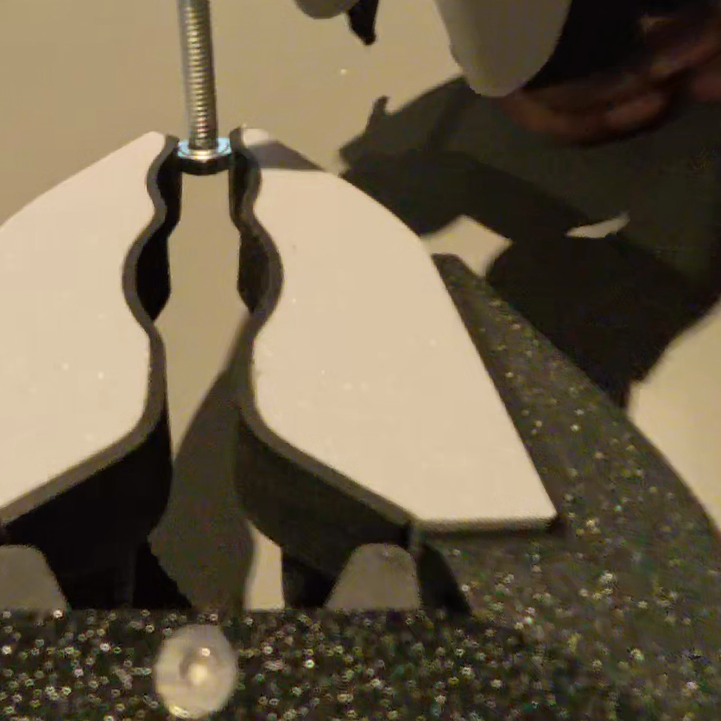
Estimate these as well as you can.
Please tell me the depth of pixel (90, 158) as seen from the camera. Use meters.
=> 0.229 metres
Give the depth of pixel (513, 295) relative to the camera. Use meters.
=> 0.190 metres
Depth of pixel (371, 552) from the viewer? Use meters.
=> 0.069 metres
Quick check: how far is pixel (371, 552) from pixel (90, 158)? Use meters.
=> 0.207 metres
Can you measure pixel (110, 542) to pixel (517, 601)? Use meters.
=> 0.040 metres
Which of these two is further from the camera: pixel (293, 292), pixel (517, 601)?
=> pixel (293, 292)
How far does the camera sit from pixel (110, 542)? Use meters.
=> 0.077 metres
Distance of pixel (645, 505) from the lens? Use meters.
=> 0.079 metres
